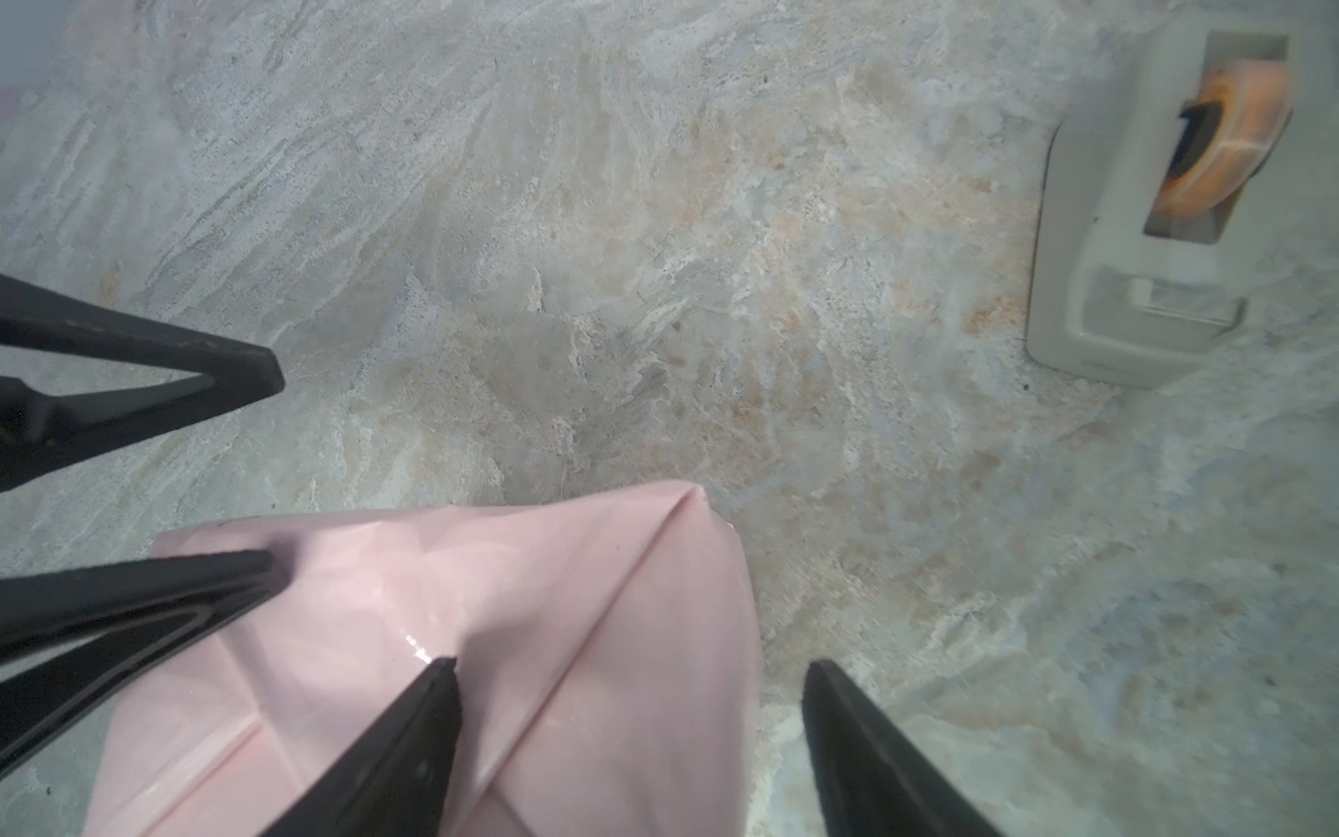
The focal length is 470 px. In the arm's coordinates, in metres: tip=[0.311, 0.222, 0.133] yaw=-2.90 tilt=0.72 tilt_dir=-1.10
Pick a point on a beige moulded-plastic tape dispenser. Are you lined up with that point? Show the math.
Beige moulded-plastic tape dispenser: pixel (1169, 164)
Where the gripper would land if lowered straight down: (628, 686)
Error right in the image ≈ 0.182 m
Error up in the image ≈ 0.147 m
Image right, in the arm's axes = (cos(yaw), sin(yaw)) = (cos(-2.90), sin(-2.90)) = (-0.971, -0.239)
Image up, in the arm's axes = (-sin(yaw), cos(yaw)) = (0.239, -0.971)
Move = error right × image right + error up × image up = 0.182 × (-0.971, -0.239) + 0.147 × (0.239, -0.971) = (-0.142, -0.186) m
Target = tip + move = (0.311, 0.222) + (-0.142, -0.186) = (0.169, 0.036) m
Distance to move = √((-0.142)² + (-0.186)²) = 0.234 m
Lined up (within 0.02 m)? 0.234 ≥ 0.02, so no
